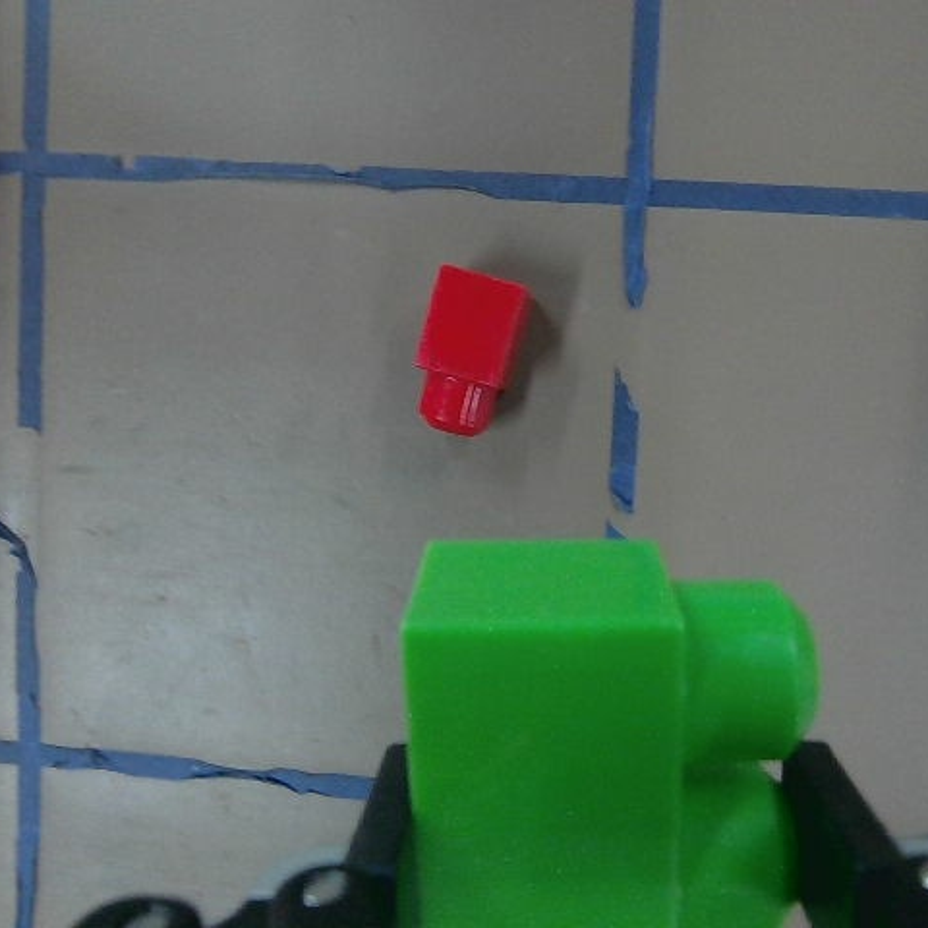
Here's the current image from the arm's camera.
Query: Compared with 7cm, is the red block @ 478,310 wider? Format: JSON
Result: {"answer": false}
Query: Would a robot that picked up the red block @ 478,310 and carried it to the green block @ 598,710 need to move it farther from the camera or closer to the camera? Format: JSON
Result: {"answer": "closer"}
